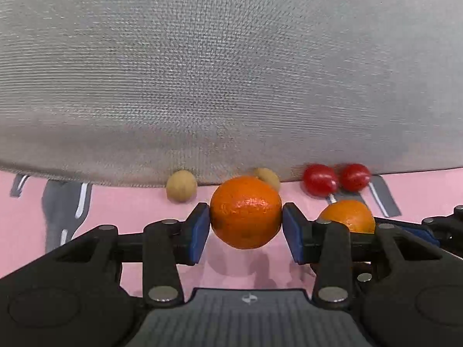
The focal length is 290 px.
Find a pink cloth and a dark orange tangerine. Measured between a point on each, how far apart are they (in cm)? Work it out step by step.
Pink cloth: at (123, 204), depth ~ 22.4 cm
Dark orange tangerine: at (246, 212), depth ~ 14.1 cm
Offset across the image ~ 10.6 cm
Depth offset = 22.4 - 14.1 = 8.3 cm
Total distance = sqrt(offset across the image**2 + depth offset**2) = sqrt(10.6**2 + 8.3**2) = 13.5 cm
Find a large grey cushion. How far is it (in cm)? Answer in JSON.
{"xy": [231, 29], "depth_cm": 18.0}
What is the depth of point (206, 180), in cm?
25.1
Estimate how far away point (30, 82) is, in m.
0.164
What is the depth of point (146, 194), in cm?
23.6
